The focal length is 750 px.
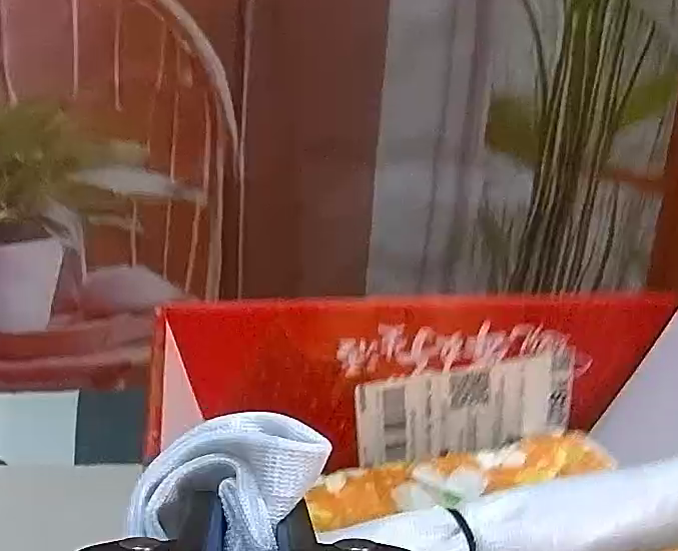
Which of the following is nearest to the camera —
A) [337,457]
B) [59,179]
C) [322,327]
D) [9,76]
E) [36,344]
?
[322,327]

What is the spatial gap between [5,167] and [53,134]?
4.8 centimetres

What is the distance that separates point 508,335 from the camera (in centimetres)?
40.2

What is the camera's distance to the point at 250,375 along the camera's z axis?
1.270ft

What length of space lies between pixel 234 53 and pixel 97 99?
0.357 ft

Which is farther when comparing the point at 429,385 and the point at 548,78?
the point at 548,78

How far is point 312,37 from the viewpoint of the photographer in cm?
54.6

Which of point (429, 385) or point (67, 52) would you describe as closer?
point (429, 385)

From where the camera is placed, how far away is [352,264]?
25.51 inches

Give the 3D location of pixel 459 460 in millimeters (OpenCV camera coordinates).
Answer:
(62, 93, 370)

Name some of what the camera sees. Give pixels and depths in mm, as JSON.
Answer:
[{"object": "rolled white cloth", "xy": [588, 508], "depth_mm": 189}]

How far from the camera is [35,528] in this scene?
0.38 meters

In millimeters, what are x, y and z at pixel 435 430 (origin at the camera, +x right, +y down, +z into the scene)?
(56, 87, 420)

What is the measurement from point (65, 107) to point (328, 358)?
0.30m

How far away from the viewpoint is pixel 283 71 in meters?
0.55

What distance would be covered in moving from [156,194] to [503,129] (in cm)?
28.9

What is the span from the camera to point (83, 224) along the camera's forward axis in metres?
0.58

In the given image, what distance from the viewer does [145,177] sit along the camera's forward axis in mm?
571
